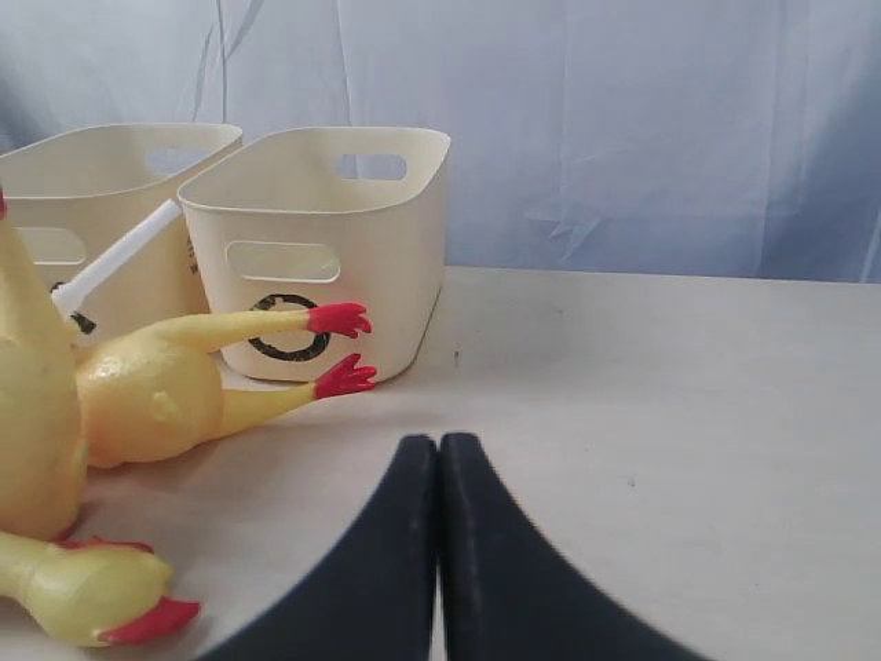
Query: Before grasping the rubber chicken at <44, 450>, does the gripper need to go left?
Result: Yes
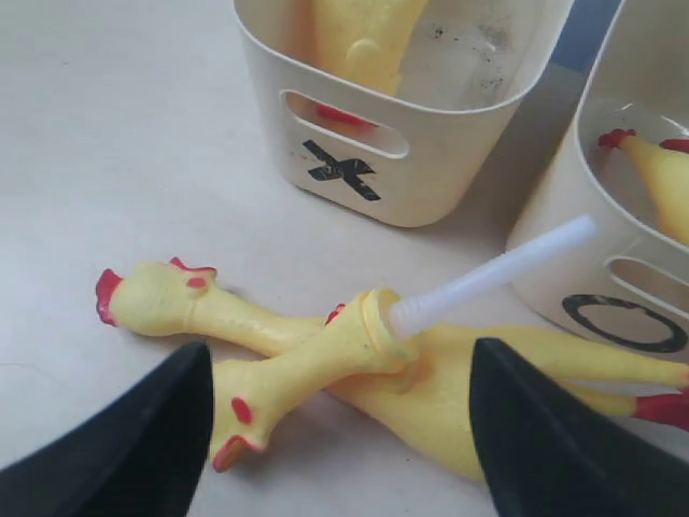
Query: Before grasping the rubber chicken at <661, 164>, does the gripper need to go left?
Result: No
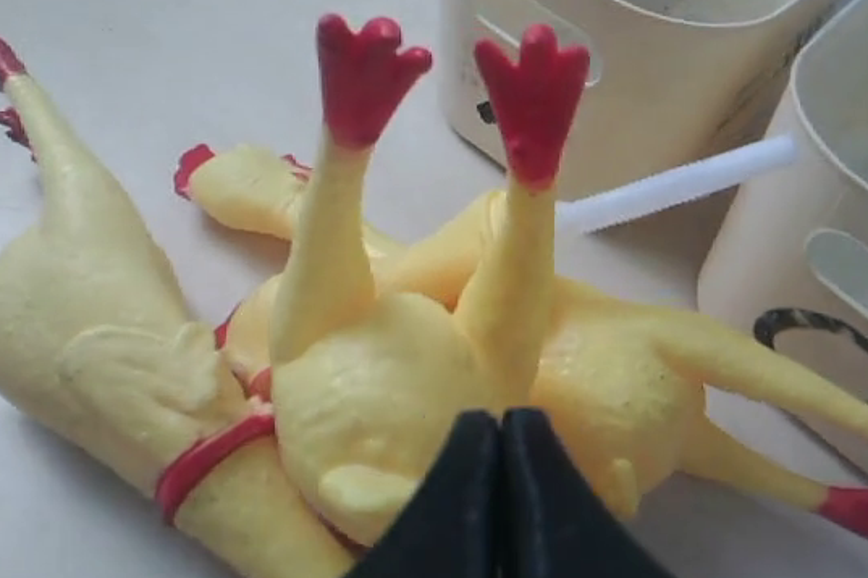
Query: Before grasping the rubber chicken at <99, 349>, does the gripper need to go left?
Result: Yes
